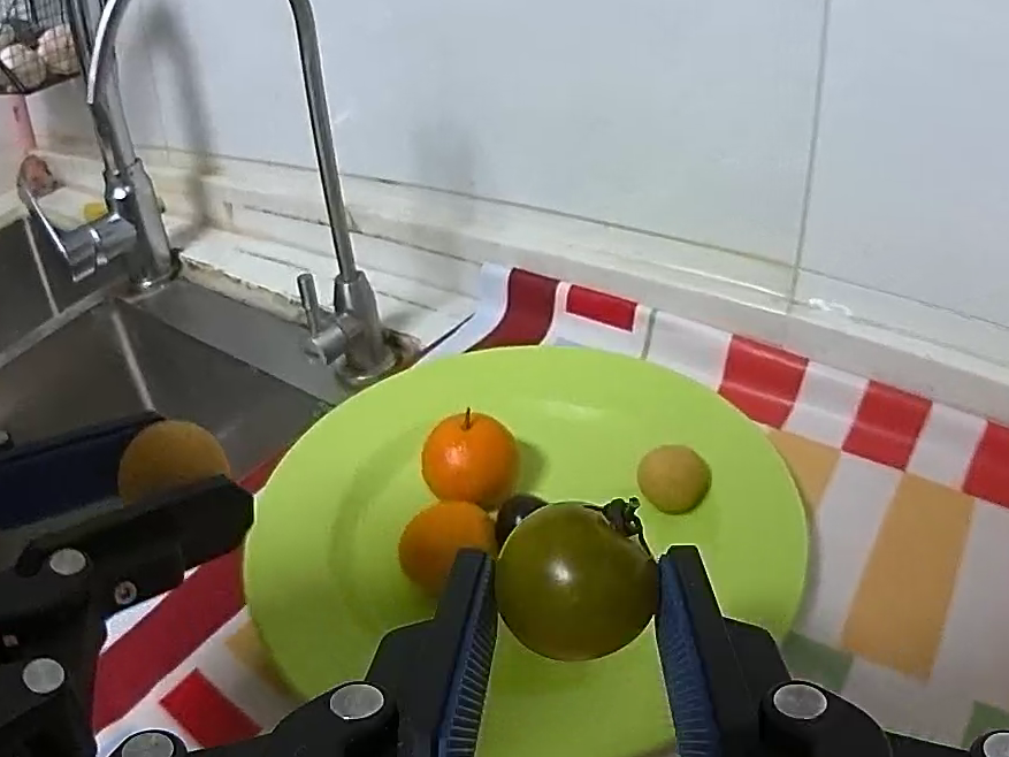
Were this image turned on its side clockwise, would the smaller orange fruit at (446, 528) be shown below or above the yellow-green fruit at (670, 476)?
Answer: above
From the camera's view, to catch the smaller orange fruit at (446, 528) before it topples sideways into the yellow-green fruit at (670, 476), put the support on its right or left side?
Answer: right
